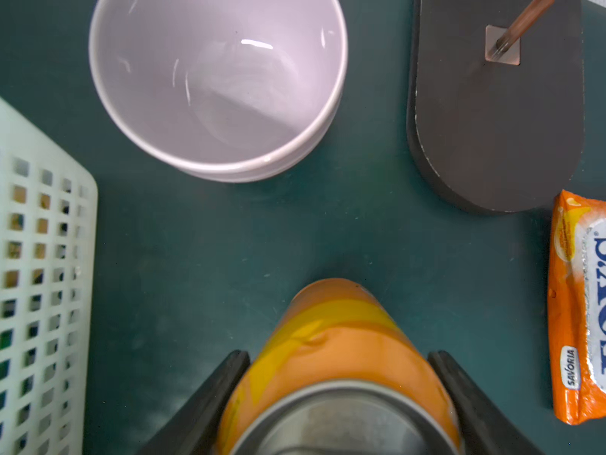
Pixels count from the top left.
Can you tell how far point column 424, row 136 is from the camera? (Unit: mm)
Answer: 165 mm
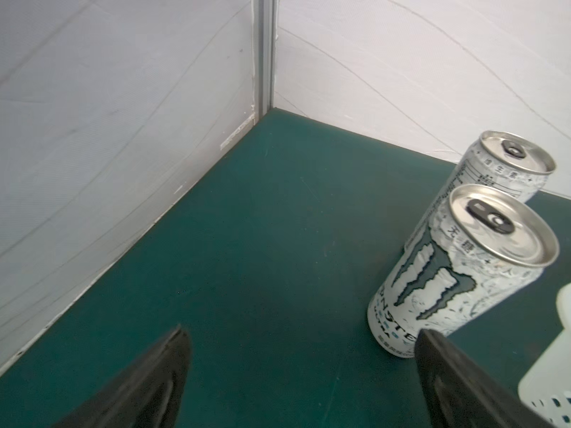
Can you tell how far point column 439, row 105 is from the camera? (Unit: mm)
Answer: 374 mm
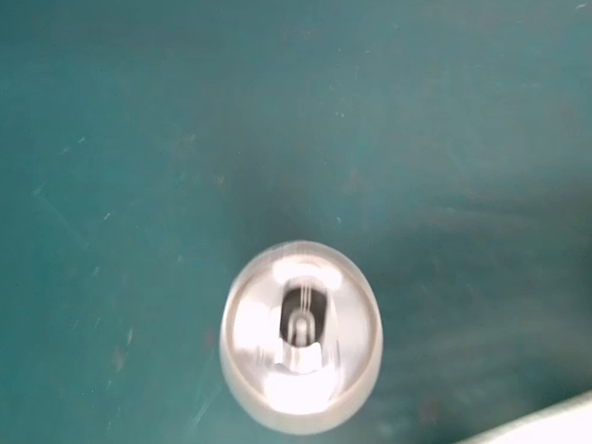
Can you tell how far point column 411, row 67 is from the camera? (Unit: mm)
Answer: 300 mm
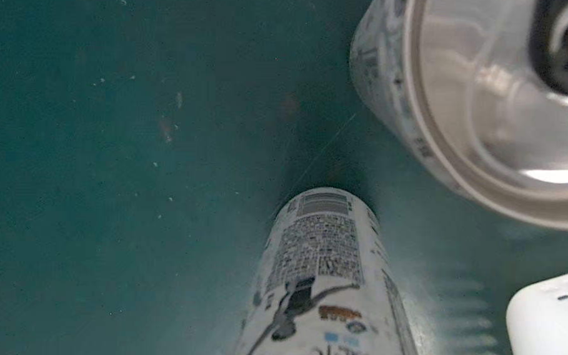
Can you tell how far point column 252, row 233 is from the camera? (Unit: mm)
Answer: 221 mm
